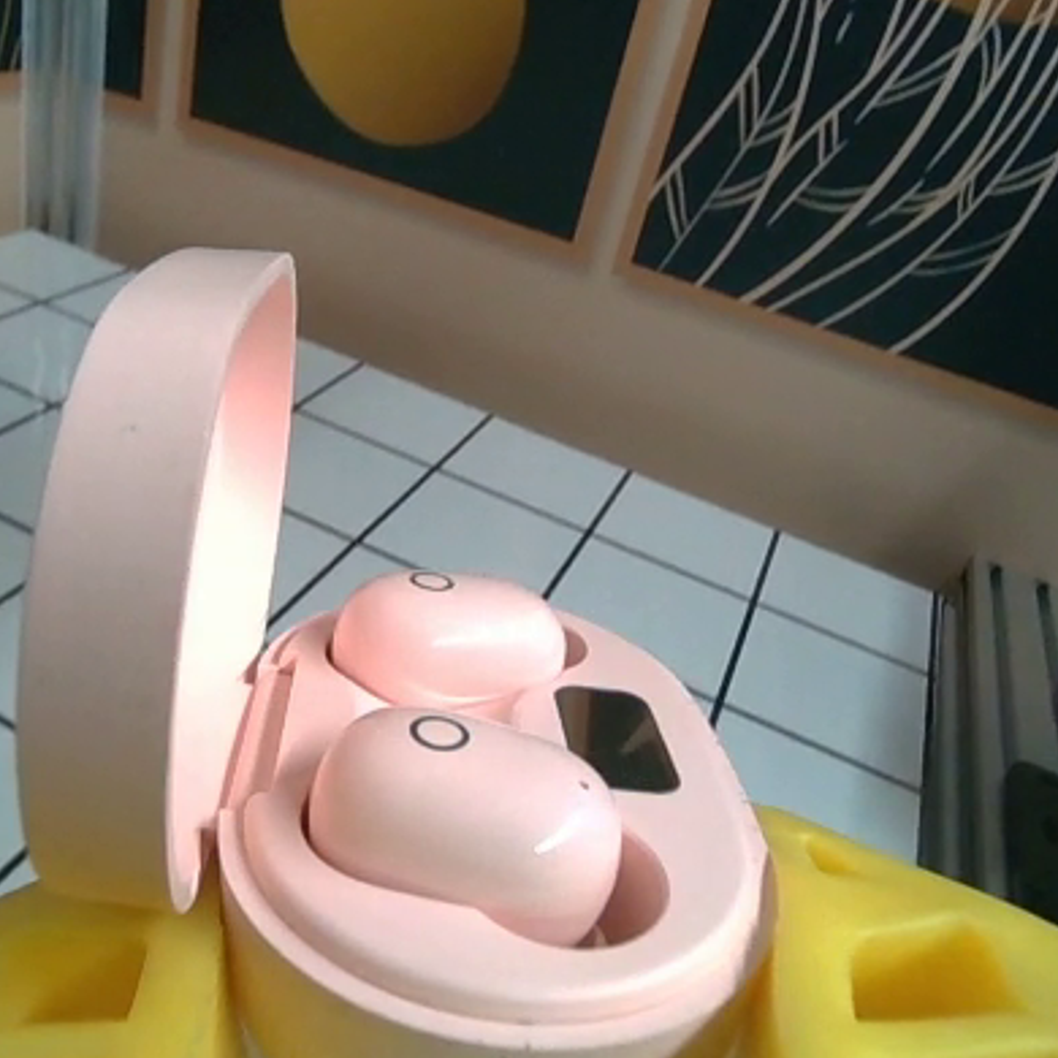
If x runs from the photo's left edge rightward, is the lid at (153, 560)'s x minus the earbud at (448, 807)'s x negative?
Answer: yes
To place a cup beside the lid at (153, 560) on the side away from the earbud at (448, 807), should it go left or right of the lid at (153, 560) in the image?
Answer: left
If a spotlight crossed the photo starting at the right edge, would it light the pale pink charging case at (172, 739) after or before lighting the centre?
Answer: after
